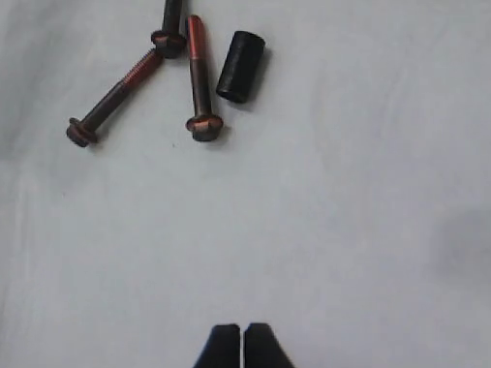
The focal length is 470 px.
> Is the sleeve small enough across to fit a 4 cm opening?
yes
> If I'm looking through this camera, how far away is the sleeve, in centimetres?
The sleeve lies at roughly 21.6 cm from the camera.
